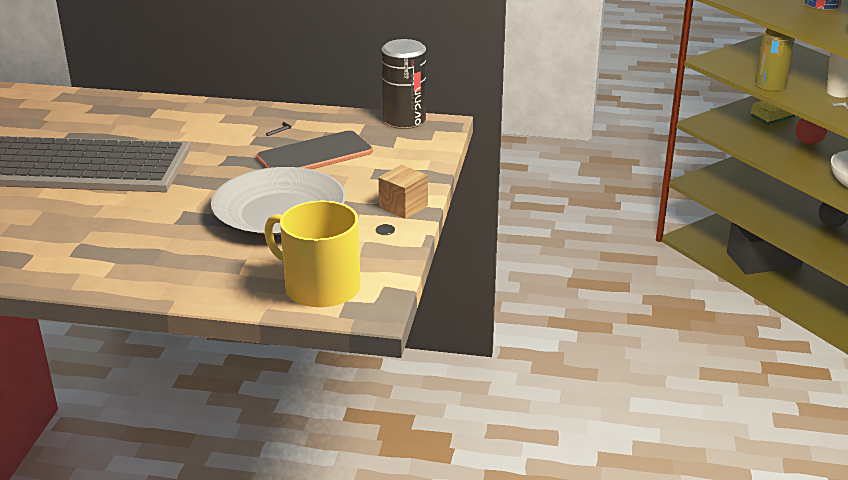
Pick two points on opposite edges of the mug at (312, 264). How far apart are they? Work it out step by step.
Actual size ≈ 12.6 cm
Edge pixels: (310, 202), (314, 306)
Apparent size = sqrt((314 - 310)^2 + (306 - 202)^2) = 104 px
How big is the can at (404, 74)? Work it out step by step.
Actual size ≈ 13.3 cm
Edge pixels: (404, 39), (404, 128)
Apparent size = 128 - 39 = 89 px
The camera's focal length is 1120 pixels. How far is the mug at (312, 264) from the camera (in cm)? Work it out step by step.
Distance from the camera = focal length * actual size / apparent size = 1120 * 12.6 / 104 = 135.7 cm
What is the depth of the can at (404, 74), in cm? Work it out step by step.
Distance from the camera = focal length * actual size / apparent size = 1120 * 13.3 / 89 = 167.4 cm
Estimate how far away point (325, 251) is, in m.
1.27
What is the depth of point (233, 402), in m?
2.27
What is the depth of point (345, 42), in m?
2.08
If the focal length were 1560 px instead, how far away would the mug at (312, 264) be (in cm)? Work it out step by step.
Distance from the camera = focal length * actual size / apparent size = 1560 * 12.6 / 104 = 189.0 cm
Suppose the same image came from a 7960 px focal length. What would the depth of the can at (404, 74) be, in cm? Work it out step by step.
Distance from the camera = focal length * actual size / apparent size = 7960 * 13.3 / 89 = 1189.5 cm
